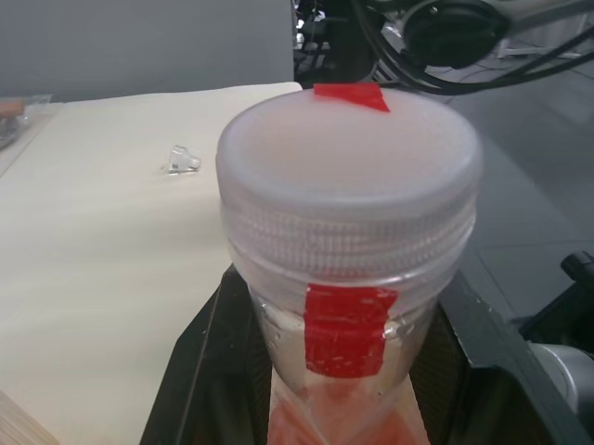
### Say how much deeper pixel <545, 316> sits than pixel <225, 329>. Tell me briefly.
Around 52.0 centimetres, I think.

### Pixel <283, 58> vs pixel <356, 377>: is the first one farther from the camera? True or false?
true

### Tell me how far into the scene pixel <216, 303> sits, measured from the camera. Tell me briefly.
Roughly 6.7 centimetres.

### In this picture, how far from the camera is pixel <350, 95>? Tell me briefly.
I'd estimate 6.6 centimetres.

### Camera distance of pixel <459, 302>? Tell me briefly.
Depth: 6.4 centimetres.

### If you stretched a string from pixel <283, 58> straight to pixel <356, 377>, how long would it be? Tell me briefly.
64.7 centimetres or so.

